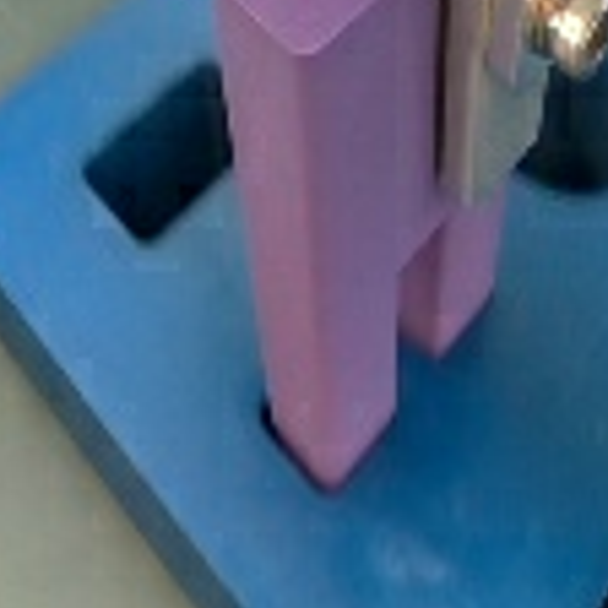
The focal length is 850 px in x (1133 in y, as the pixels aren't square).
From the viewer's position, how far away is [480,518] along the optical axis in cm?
16.7

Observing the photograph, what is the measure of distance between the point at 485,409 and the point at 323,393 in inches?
1.61

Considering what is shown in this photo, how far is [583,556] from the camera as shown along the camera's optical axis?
0.16m

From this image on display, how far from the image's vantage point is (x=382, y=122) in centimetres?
12.5

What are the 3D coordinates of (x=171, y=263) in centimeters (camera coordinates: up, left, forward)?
(0.7, 3.0, 19.8)

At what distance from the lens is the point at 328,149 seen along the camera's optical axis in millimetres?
120

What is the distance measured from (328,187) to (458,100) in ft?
0.07

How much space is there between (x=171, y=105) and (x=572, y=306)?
0.364 ft

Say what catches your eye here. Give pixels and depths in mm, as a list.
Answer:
- peg (366, 165): 128 mm

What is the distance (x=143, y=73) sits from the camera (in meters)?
0.23

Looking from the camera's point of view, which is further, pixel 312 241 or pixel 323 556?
pixel 323 556

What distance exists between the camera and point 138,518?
21.2 cm

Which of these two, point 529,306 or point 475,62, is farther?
point 529,306

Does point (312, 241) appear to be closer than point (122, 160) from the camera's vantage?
Yes

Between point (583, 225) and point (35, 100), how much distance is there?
5.53 inches

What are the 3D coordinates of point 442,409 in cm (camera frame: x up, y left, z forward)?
(-1.7, -2.9, 17.8)

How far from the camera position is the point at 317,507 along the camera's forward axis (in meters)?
0.17

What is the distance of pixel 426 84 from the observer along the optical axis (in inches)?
5.04
